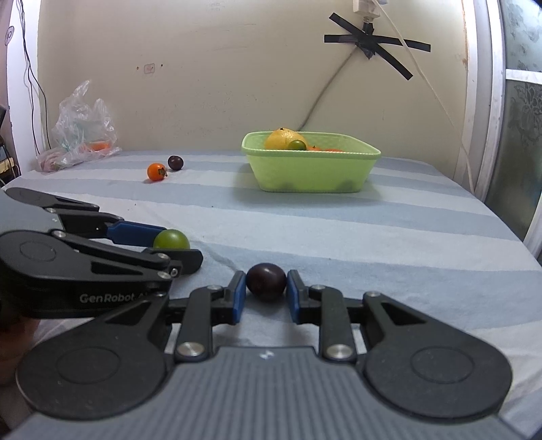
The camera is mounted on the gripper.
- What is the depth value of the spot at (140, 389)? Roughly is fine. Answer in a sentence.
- By my estimate, the spot at (140, 389) is 4 cm from the camera.
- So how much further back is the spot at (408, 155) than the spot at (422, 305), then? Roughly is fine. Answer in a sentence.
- The spot at (408, 155) sits deeper in the scene than the spot at (422, 305), by 35 cm.
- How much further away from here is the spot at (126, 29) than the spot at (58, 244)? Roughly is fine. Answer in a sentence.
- The camera's distance to the spot at (126, 29) is greater than its distance to the spot at (58, 244) by 36 cm.
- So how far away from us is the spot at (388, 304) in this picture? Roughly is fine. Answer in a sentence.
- By my estimate, the spot at (388, 304) is 8 cm from the camera.
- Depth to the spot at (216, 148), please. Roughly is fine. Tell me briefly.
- The camera depth at the spot at (216, 148) is 57 cm.
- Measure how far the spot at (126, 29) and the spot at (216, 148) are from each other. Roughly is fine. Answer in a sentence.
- Between the spot at (126, 29) and the spot at (216, 148), the distance is 43 cm.
